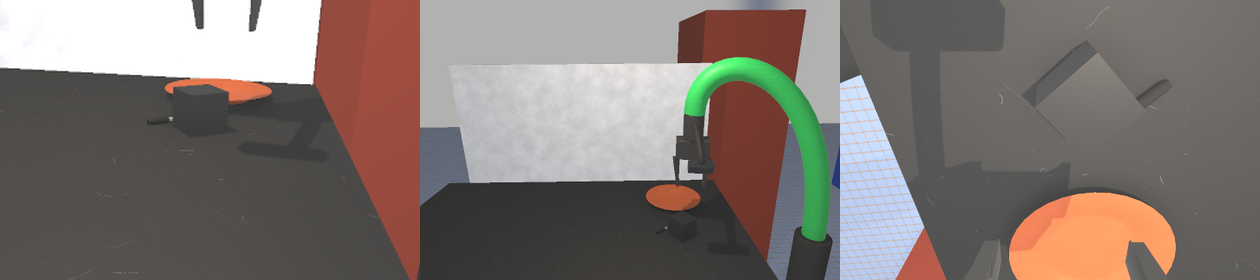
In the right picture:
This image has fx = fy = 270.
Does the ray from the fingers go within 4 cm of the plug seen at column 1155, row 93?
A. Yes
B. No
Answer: B. No
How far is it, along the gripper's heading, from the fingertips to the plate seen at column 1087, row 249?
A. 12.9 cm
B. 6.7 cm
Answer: A. 12.9 cm
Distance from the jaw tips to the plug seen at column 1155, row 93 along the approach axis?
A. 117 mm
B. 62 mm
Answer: A. 117 mm
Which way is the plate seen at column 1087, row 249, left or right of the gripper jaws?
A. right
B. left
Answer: A. right
